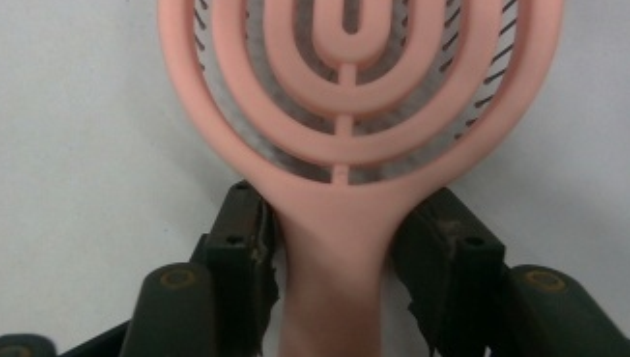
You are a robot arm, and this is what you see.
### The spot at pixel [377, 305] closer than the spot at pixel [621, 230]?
Yes

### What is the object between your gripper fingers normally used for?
It is normally used for brushing and detangling hair.

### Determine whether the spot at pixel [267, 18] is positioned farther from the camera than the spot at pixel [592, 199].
No

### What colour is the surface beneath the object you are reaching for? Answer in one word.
White

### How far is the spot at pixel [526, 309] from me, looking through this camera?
Around 0.062 m

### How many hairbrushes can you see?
You can see one hairbrush.

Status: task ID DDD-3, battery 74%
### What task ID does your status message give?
The task ID is DDD-3.

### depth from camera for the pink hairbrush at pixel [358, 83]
Around 0.079 m

